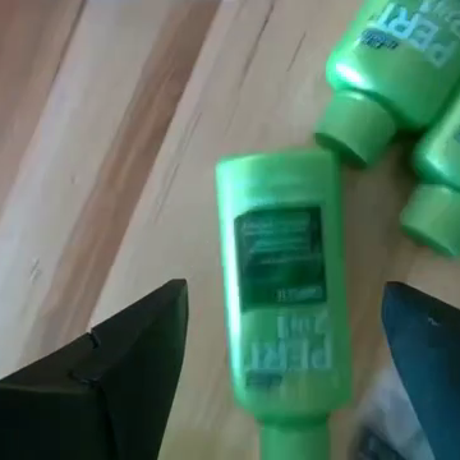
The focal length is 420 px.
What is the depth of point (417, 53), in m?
0.12
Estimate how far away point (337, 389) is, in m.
0.13
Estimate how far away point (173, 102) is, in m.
0.15
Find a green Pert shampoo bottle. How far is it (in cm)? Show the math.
Location: (279, 187)
Edge pixels: (226, 309), (346, 302)
Apparent size = sqrt((346 - 226)^2 + (309 - 302)^2) = 120 px
True size: about 3.8 cm
Distance from the camera = focal length * true size / apparent size = 420 * 3.8 / 120 = 13.3 cm
